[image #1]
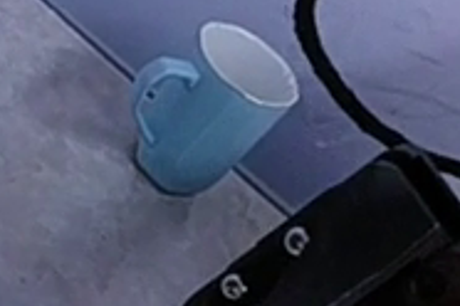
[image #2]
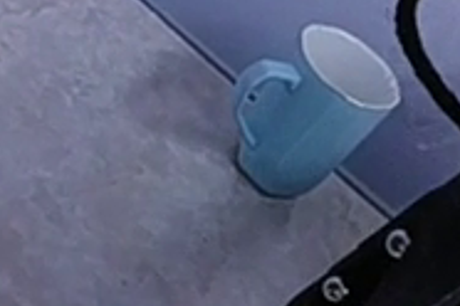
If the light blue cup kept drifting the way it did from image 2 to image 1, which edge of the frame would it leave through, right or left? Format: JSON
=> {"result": "left"}
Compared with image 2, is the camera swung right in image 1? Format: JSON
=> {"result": "yes"}
